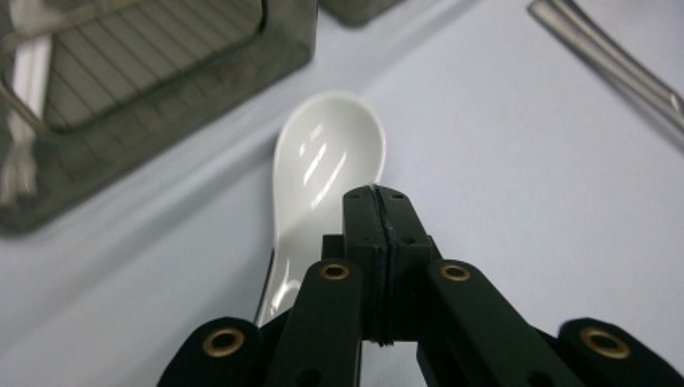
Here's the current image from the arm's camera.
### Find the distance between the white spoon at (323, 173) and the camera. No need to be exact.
About 14 centimetres

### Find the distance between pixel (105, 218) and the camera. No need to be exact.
About 13 centimetres

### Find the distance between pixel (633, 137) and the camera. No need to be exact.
About 18 centimetres

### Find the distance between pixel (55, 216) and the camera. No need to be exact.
About 13 centimetres

